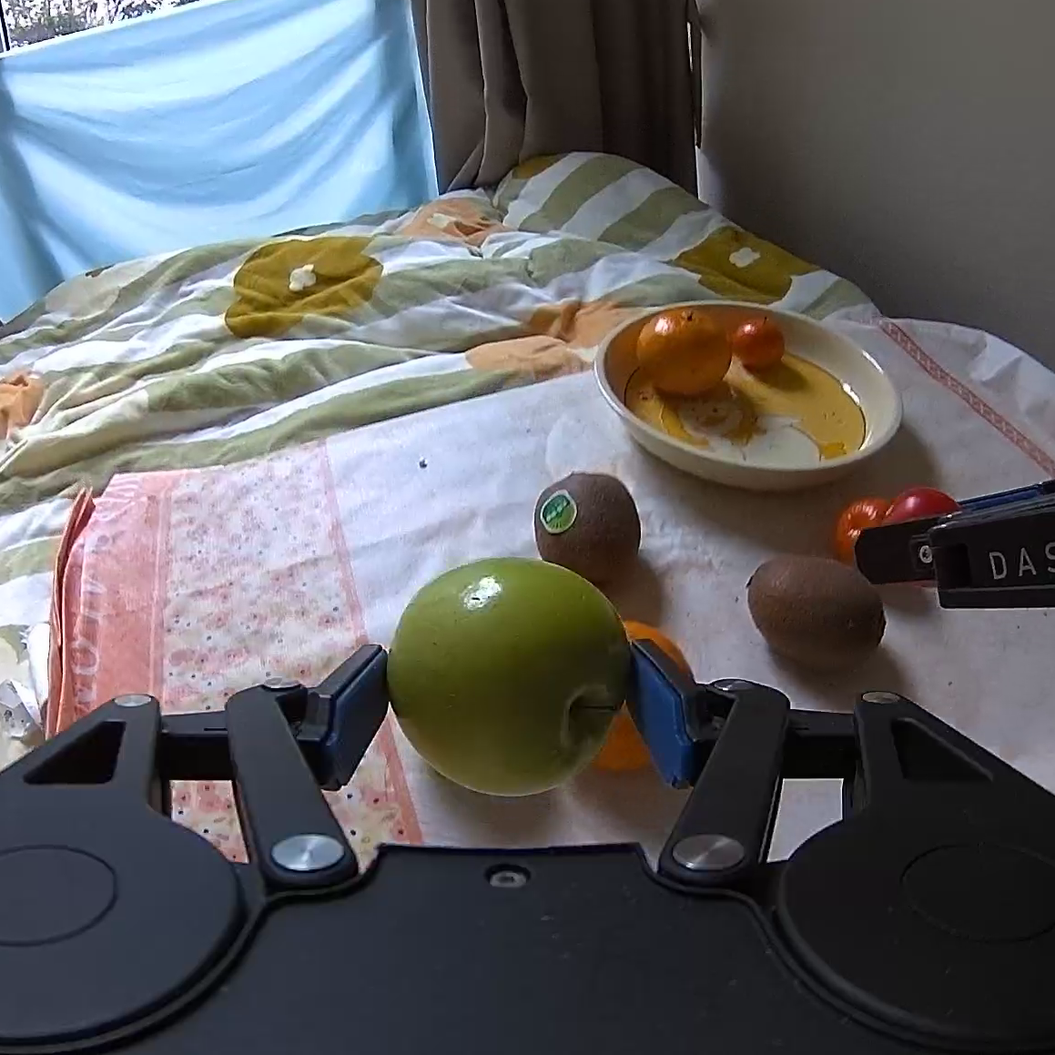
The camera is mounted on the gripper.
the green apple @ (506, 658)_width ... 47 mm
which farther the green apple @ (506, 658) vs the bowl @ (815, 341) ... the bowl
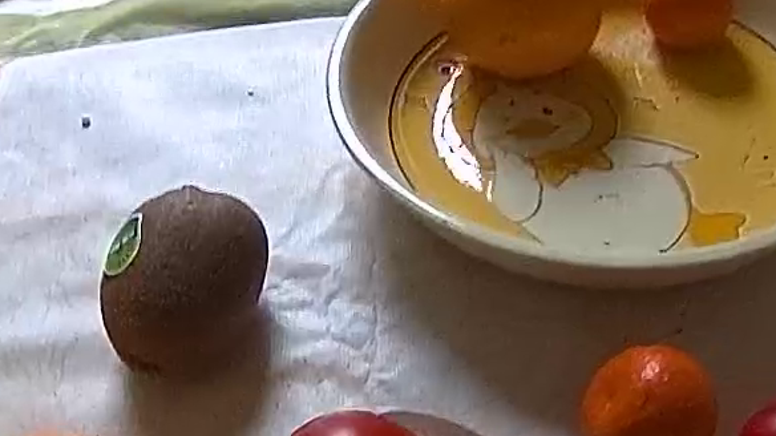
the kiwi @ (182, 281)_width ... 47 mm
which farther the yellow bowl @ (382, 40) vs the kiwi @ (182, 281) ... the yellow bowl
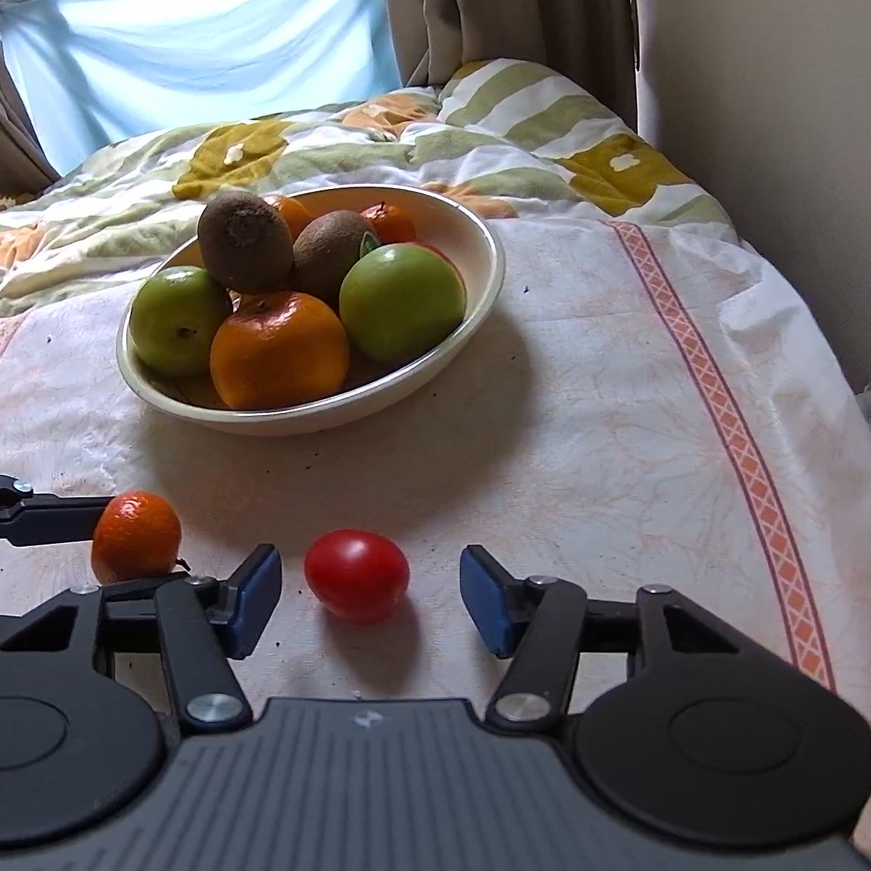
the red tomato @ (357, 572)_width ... 33 mm
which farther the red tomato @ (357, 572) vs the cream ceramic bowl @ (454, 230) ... the cream ceramic bowl
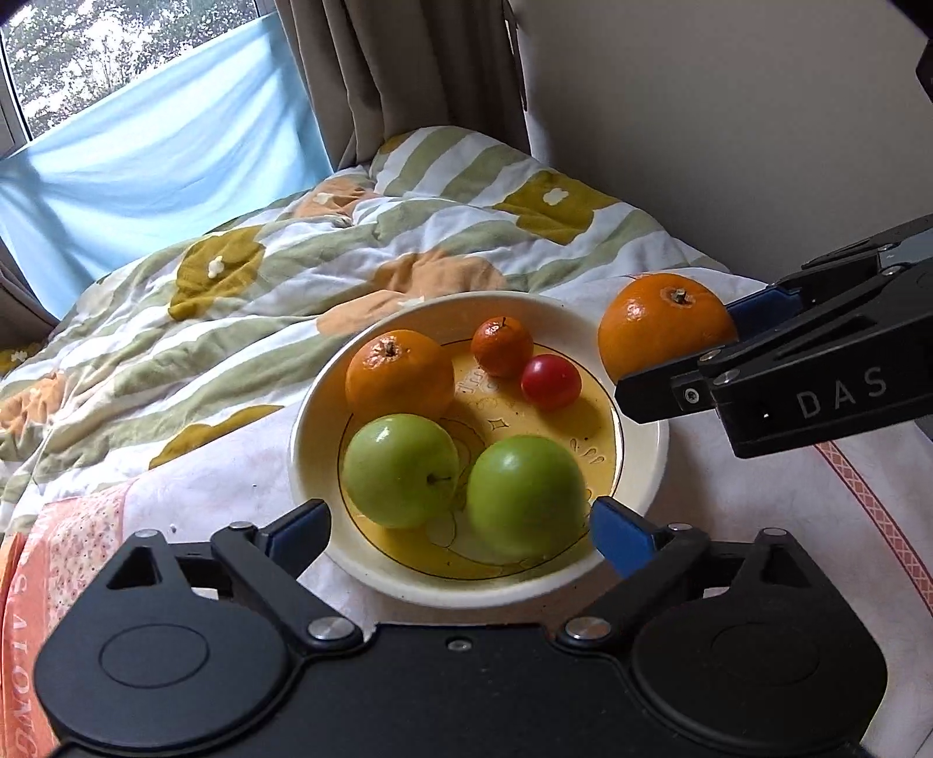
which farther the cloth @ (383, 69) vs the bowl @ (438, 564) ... the cloth
